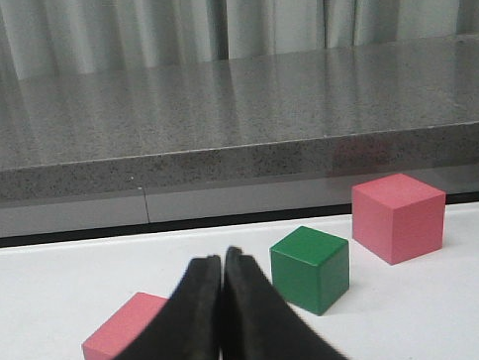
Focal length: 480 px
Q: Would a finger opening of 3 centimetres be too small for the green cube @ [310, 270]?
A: Yes
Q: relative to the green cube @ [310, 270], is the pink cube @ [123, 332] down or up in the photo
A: down
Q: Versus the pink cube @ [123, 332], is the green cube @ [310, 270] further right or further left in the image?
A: right
